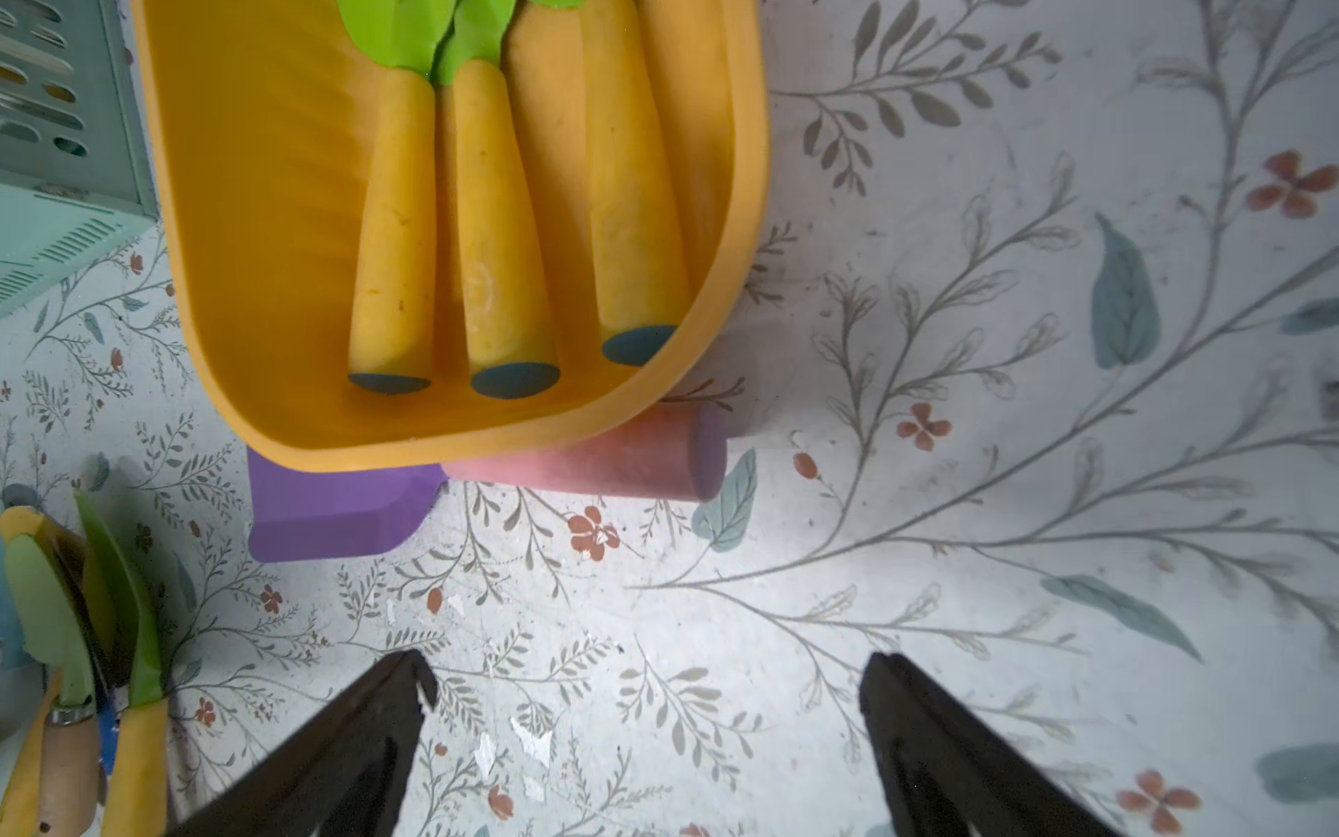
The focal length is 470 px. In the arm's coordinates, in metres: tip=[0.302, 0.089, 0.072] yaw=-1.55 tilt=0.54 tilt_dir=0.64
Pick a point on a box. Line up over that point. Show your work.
Box: at (239, 217)
Where the gripper would land: (715, 568)
Error right in the picture ≈ -0.139 m
Error up in the picture ≈ 0.103 m
Picture right, in the arm's axes = (cos(yaw), sin(yaw)) = (cos(-1.55), sin(-1.55)) = (0.021, -1.000)
Picture up, in the arm's axes = (-sin(yaw), cos(yaw)) = (1.000, 0.021)
Move = error right · picture right + error up · picture up = -0.139 · (0.021, -1.000) + 0.103 · (1.000, 0.021) = (0.100, 0.141) m
Target = tip + move = (0.302, 0.089) + (0.100, 0.141) = (0.402, 0.230) m
Distance to move = √(0.100² + 0.141²) = 0.173 m
Already lined up (within 0.02 m)? 0.173 ≥ 0.02, so no
